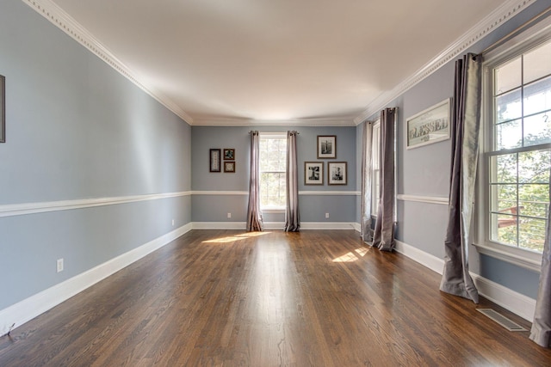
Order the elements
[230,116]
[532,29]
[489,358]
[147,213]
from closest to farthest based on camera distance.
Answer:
[489,358] → [532,29] → [147,213] → [230,116]

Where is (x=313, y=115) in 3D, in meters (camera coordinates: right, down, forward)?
(0.85, -1.51, 6.10)

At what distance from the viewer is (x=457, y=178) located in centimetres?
269

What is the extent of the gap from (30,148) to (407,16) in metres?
3.41

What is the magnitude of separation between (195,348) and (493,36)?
357cm

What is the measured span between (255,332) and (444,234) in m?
2.48

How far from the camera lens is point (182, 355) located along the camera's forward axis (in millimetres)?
1731

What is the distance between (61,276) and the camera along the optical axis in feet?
8.27

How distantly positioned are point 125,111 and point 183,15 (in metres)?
1.77

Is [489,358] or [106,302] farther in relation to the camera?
[106,302]

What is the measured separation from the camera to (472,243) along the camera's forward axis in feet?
8.99

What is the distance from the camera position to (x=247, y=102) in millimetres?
5098

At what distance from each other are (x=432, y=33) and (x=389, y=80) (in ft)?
4.13

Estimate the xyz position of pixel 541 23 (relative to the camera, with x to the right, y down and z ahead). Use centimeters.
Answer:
(197, -118, 204)

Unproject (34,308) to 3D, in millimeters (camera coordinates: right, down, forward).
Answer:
(-1944, 1015, 2223)

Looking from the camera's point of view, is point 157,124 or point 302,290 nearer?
point 302,290

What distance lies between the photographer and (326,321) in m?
2.15

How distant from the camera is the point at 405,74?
12.5 feet

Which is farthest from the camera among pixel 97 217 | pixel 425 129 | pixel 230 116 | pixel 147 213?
pixel 230 116

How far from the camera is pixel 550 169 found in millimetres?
1900

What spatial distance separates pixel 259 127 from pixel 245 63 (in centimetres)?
320

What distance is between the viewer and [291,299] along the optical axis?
8.45 ft

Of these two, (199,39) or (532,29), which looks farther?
(199,39)
